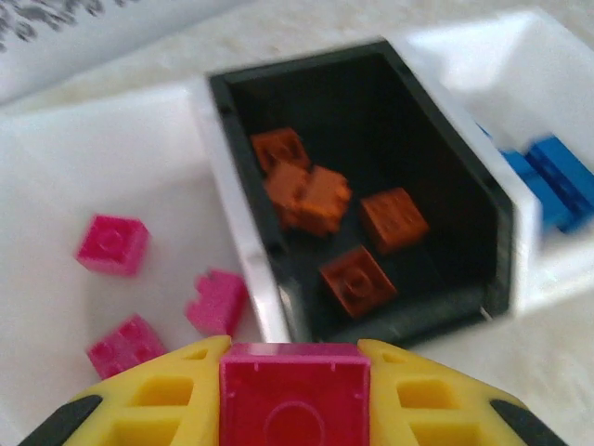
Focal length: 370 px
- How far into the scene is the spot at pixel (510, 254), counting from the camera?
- Close to 18.2 centimetres.
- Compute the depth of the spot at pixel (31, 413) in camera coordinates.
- Roughly 15.0 centimetres.
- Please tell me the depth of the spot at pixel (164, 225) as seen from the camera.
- 25.3 centimetres.
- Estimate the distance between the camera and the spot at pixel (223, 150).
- Its depth is about 19.0 centimetres.
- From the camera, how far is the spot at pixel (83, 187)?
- Approximately 24.3 centimetres.
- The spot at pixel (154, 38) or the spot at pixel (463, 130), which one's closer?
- The closer one is the spot at pixel (463, 130).
